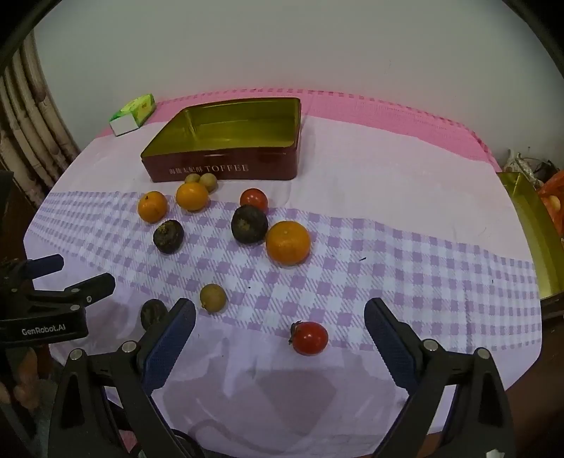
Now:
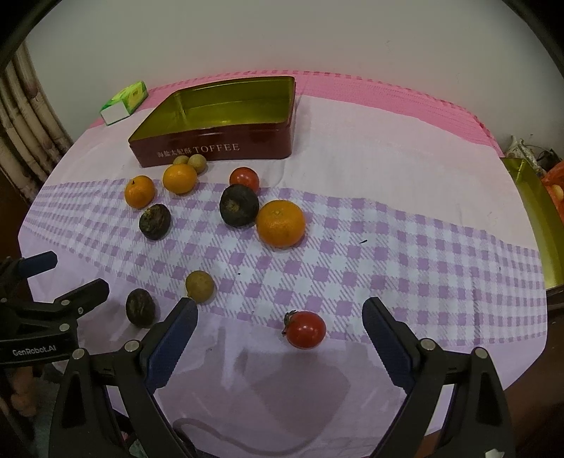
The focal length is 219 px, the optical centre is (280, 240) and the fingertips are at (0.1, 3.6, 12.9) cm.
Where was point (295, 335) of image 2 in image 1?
[300, 343]
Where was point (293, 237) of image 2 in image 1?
[299, 255]
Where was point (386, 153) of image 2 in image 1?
[385, 173]
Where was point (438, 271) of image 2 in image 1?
[432, 285]
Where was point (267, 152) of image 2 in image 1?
[274, 173]
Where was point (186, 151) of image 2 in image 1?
[197, 170]
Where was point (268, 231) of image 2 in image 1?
[277, 249]
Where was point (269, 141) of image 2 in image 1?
[276, 163]
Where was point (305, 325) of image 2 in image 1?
[310, 333]
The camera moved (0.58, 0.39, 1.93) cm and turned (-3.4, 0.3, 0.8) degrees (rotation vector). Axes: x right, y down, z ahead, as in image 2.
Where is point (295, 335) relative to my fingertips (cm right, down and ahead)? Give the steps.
Match in image 1: (300, 343)
Lens distortion: small
With the camera's turn undone = (300, 343) rotated by (3.4, -0.3, -0.8) degrees = (300, 327)
Shift in y = 327 - 335 = -8 px, too small to triangulate
Estimated depth ≈ 14.5 cm
Right of the camera ≈ 1.0 cm
Down from the camera ≈ 6.7 cm
From the fingertips = (right, down, depth) - fingertips = (1.0, 6.7, 14.5) - (0.1, 3.6, 12.9) = (0.9, 3.1, 1.6) cm
Between the fingers? no
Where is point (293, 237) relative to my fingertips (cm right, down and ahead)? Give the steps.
Match in image 1: (299, 255)
Lens distortion: small
With the camera's turn undone = (299, 255) rotated by (3.4, -0.3, -0.8) degrees = (298, 242)
Shift in x = 298 - 293 = 5 px, too small to triangulate
Estimated depth ≈ 18.1 cm
Right of the camera = (x - centre x) · depth / focal length = (293 - 280) · 18.1 / 219 = 1.1 cm
Down from the camera = (y - centre y) · depth / focal length = (237 - 240) · 18.1 / 219 = -0.2 cm
From the fingertips = (right, down, depth) - fingertips = (1.1, -0.2, 18.1) - (0.1, 3.6, 12.9) = (1.0, -3.8, 5.2) cm
Between the fingers? no
